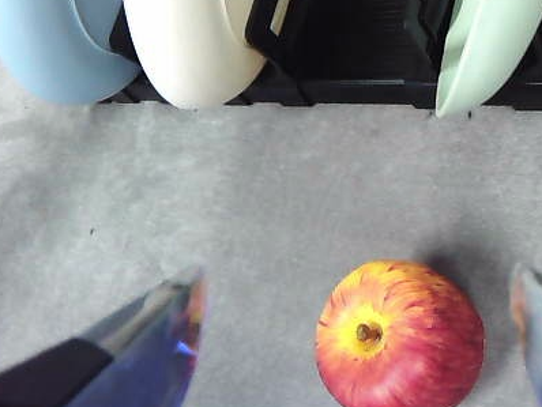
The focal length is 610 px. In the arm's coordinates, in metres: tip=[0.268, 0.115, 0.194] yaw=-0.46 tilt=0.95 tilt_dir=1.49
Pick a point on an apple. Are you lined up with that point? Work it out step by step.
Apple: pixel (401, 334)
Spot straight below the gripper: (540, 392)
Offset right in the picture ≈ -0.042 m
Offset up in the picture ≈ 0.016 m
Picture right, in the arm's axes = (cos(yaw), sin(yaw)) = (cos(-0.46), sin(-0.46)) = (0.896, -0.444)
Picture up, in the arm's axes = (-sin(yaw), cos(yaw)) = (0.444, 0.896)
Move = offset right × picture right + offset up × picture up = -0.042 × (0.896, -0.444) + 0.016 × (0.444, 0.896) = (-0.031, 0.033) m
Target = tip + move = (0.268, 0.115) + (-0.031, 0.033) = (0.237, 0.148) m
Distance to move = √((-0.031)² + 0.033²) = 0.045 m
Lined up (within 0.02 m)? 0.045 ≥ 0.02, so no
